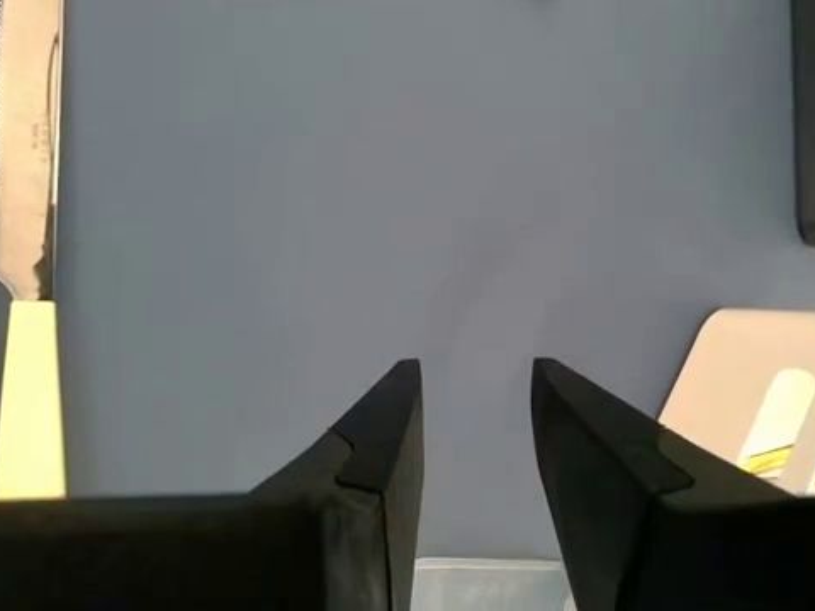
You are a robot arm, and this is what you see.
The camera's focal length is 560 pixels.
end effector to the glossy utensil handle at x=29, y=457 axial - 3.6 centimeters.
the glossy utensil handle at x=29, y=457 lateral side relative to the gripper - Left.
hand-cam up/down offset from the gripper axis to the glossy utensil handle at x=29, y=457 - Down 4.1 centimeters.
